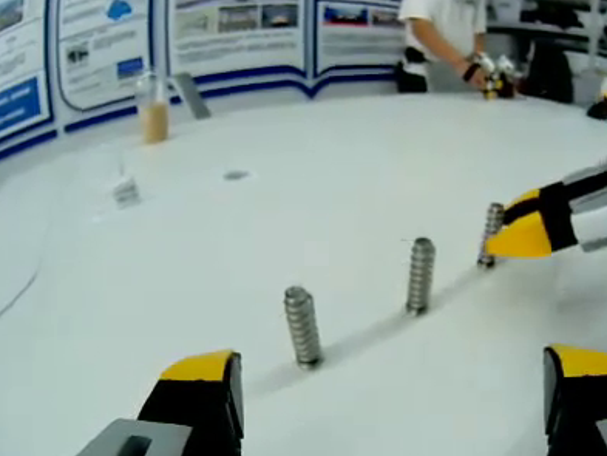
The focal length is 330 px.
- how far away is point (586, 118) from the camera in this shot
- 34.9 in
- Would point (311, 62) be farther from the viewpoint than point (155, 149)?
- yes
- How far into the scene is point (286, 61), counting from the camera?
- 81.2 in
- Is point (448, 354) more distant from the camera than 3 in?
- yes
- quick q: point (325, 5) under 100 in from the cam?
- yes
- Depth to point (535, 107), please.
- 40.3 in
